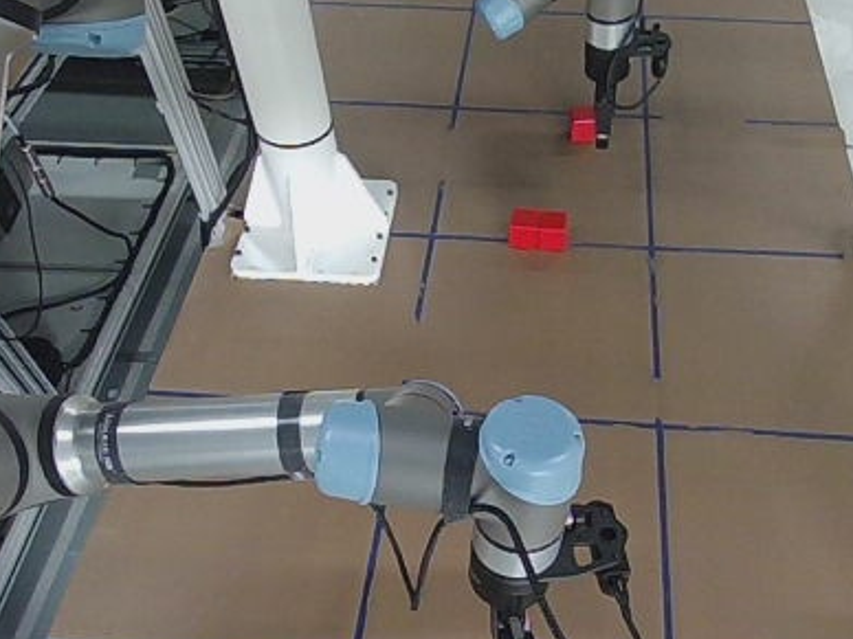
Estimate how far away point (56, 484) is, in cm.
72.2
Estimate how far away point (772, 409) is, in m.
1.26
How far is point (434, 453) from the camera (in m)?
0.58
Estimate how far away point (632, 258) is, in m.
1.45
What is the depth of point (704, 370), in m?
1.30
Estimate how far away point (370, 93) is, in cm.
173.9
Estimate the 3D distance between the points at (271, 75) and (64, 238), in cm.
174.4
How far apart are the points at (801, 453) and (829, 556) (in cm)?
17.1
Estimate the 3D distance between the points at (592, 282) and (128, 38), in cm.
87.2
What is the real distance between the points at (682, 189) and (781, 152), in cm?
24.5
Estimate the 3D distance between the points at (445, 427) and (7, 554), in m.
1.76
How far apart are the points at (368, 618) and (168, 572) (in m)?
0.28
